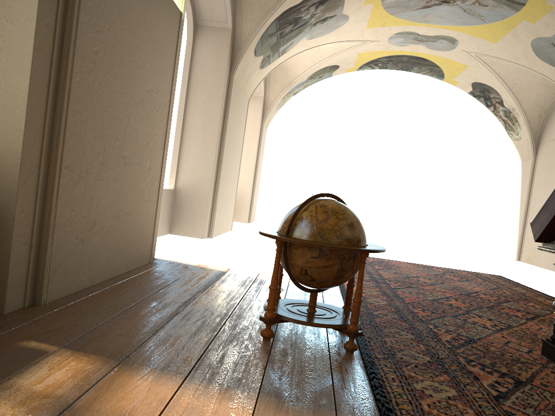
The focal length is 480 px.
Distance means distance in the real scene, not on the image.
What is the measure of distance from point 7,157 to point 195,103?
8.13 metres

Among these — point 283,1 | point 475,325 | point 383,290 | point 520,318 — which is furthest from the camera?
point 283,1

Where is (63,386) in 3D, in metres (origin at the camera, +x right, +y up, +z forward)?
(-1.33, -1.05, 2.98)

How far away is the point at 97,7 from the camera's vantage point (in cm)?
489

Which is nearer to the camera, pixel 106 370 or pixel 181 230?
pixel 106 370

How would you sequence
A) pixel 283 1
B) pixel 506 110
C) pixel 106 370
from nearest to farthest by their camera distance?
pixel 106 370
pixel 283 1
pixel 506 110

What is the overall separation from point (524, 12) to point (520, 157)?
28.8 ft

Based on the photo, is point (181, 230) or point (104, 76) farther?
point (181, 230)

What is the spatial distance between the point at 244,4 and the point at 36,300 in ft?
30.5

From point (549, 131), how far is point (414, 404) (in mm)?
18478

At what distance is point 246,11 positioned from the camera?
38.3ft

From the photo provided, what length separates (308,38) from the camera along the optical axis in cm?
1511

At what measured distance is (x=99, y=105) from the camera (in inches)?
206

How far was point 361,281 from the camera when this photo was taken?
441cm

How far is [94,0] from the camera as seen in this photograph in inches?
189

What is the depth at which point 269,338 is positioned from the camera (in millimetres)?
4466

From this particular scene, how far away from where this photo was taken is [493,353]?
4984 mm

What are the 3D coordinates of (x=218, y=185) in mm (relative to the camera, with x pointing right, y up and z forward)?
(-1520, 830, 12419)

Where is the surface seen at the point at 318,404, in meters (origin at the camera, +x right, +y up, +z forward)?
(0.27, -1.26, 3.22)

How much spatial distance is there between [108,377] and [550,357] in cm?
439

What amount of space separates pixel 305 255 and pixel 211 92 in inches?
332

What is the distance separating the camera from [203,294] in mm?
5967

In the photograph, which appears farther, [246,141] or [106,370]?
[246,141]
